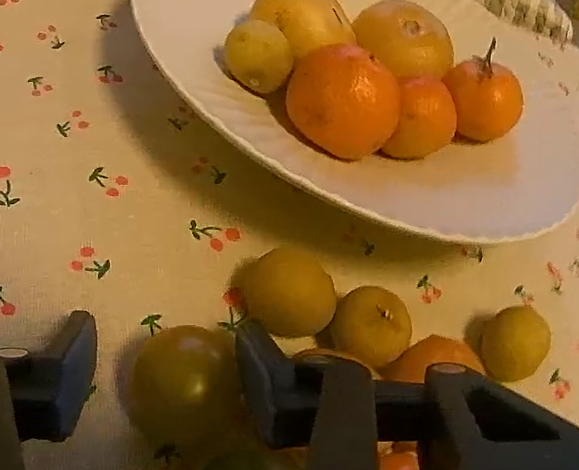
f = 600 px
<question>Work out how far the yellow-green fruit at (182,382) is from the camera's viewpoint. Measure in inches. Roughly is fine. Digits only.</question>
<answer>6</answer>
<question>Compute the depth of the point at (534,186) in camera coordinates. Measure in inches. Roughly is fine. Digits only.</question>
<answer>9</answer>
<question>Depth to the point at (202,467), please. Measure in inches. Roughly is fine. Digits only.</question>
<answer>6</answer>
